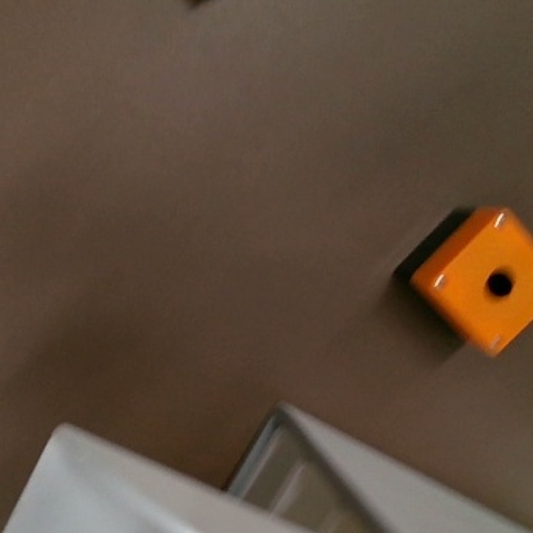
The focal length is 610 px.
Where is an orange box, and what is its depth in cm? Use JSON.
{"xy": [490, 279], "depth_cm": 43.0}
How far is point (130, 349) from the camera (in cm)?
47.8
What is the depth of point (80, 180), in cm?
44.5
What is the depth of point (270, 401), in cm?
49.8
